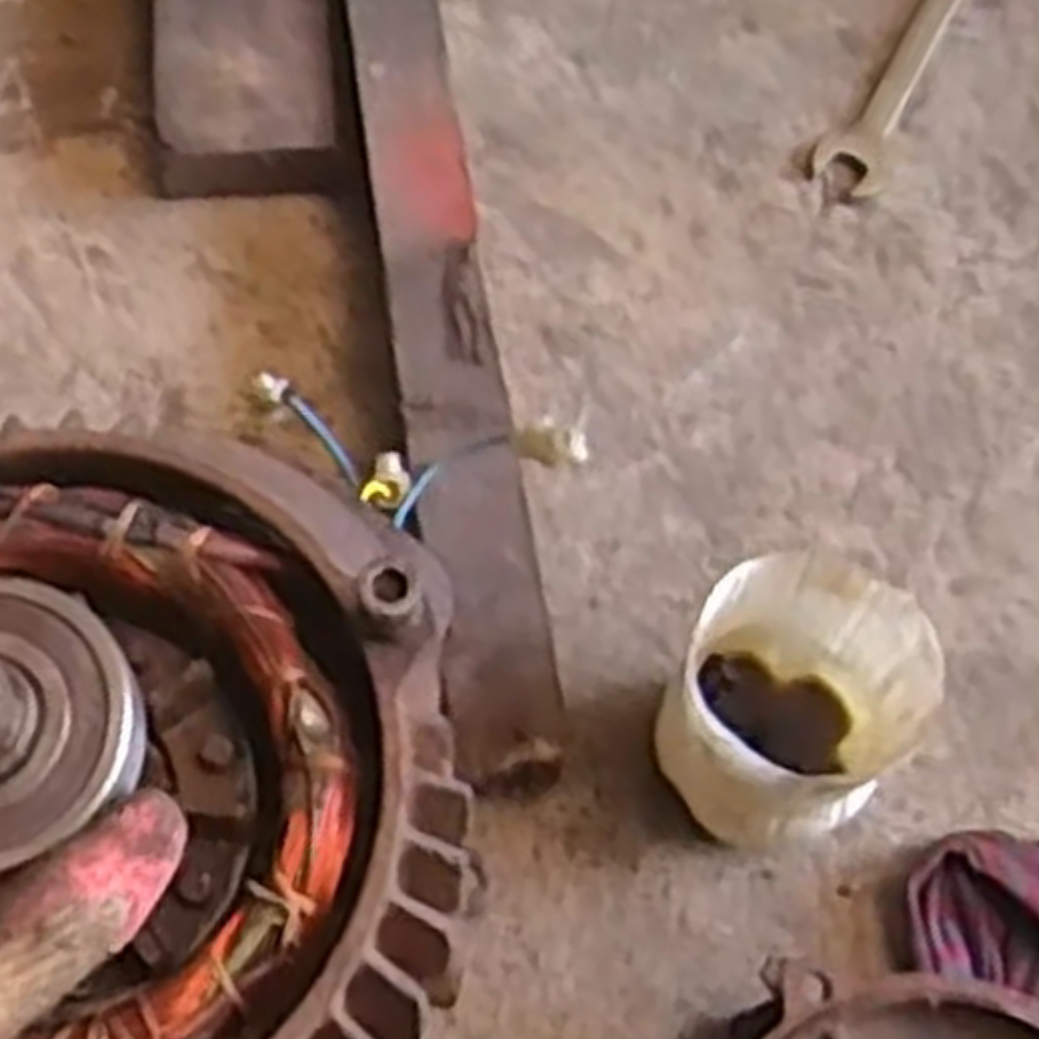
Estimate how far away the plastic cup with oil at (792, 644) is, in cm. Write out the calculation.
Edges: (786, 550), (786, 845)
Physical size ≈ 12.5 cm
Apparent size = 845 - 550 = 295 px
Focal length ≈ 1530 px
Distance = focal length * physical size / apparent size = 1530 * 12.5 / 295 = 64.8 cm
